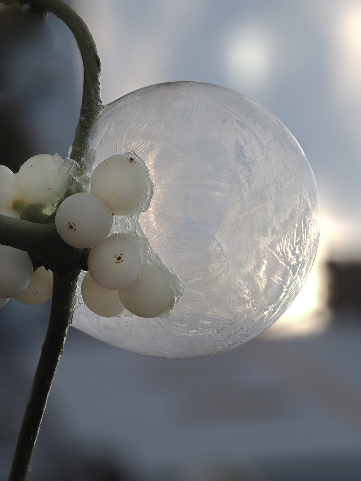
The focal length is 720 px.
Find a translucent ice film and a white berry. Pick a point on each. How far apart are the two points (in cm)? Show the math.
Translucent ice film: at (211, 214), depth ≈ 11.7 cm
White berry: at (122, 184), depth ≈ 10.6 cm
Difference in the image plane ≈ 1.4 cm
Depth difference = 11.7 - 10.6 = 1.1 cm
Straight-line distance = sqrt(difference in the image plane^2 + depth difference^2) = sqrt(1.4^2 + 1.1^2) = 1.8 cm
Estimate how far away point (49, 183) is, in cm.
11.1
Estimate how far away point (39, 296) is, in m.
0.122
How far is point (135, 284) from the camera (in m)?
0.109
